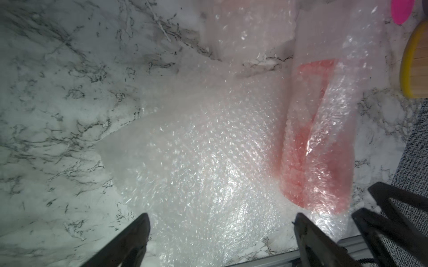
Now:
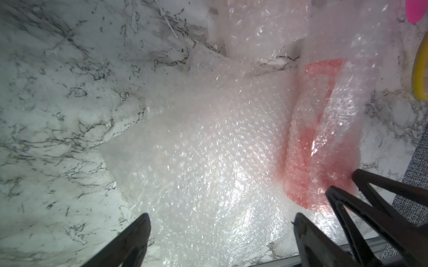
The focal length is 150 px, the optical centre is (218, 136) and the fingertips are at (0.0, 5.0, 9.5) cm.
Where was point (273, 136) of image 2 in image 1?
[264, 134]
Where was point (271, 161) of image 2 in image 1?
[263, 159]
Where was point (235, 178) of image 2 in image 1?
[228, 175]
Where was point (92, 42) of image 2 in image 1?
[89, 46]
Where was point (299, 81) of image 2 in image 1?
[293, 82]
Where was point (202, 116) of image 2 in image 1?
[193, 116]
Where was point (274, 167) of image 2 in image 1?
[267, 164]
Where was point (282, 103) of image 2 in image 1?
[272, 102]
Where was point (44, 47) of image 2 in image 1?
[44, 51]
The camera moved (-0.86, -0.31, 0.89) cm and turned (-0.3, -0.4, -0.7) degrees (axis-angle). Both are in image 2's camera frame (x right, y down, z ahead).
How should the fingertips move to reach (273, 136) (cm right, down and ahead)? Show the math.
Same point in image 1: (264, 134)
Lens distortion: small
With the camera's turn undone = (264, 134) rotated by (0.3, 0.4, 0.7) degrees = (265, 134)
Shift in x = 265 - 273 = -8 px, too small to triangulate
Depth by eye ≈ 21.3 cm
Right of the camera = (x - centre x) × depth / focal length = (273 - 218) × 21.3 / 150 = 7.8 cm
Down from the camera = (y - centre y) × depth / focal length = (136 - 136) × 21.3 / 150 = 0.0 cm
From the fingertips = (right, down, depth) - fingertips = (7.8, 0.0, 21.3) - (0.0, 5.0, 9.5) = (7.8, -5.0, 11.8) cm
Would closing now pinch that exact spot? no
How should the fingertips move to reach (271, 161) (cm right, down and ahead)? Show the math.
Same point in image 1: (263, 159)
Lens distortion: small
With the camera's turn undone = (263, 159) rotated by (0.3, 0.4, 0.7) degrees = (264, 159)
Shift in x = 264 - 271 = -7 px, too small to triangulate
Depth by eye ≈ 22.0 cm
Right of the camera ≈ 7.7 cm
Down from the camera ≈ 3.5 cm
From the fingertips = (right, down, depth) - fingertips = (7.7, 3.5, 22.0) - (0.0, 5.0, 9.5) = (7.7, -1.5, 12.5) cm
Would closing now pinch that exact spot? no
